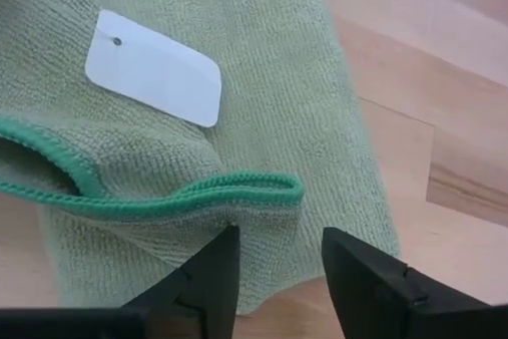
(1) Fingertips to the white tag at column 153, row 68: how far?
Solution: 85 mm, roughly.
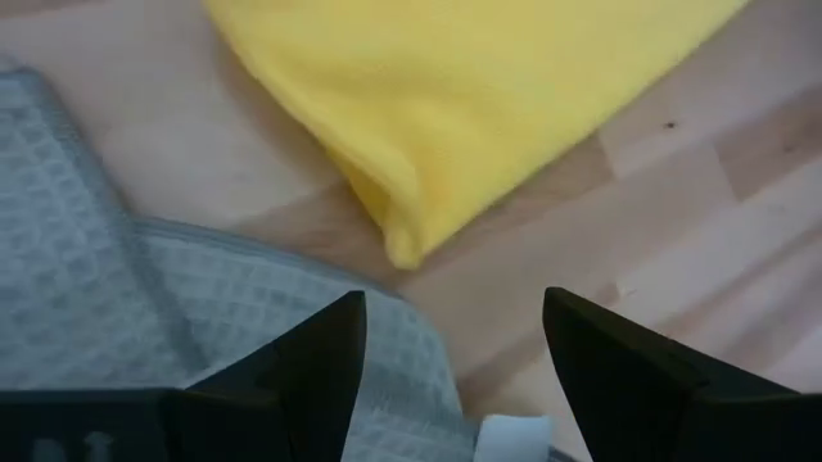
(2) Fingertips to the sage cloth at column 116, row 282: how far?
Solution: 96 mm, roughly.
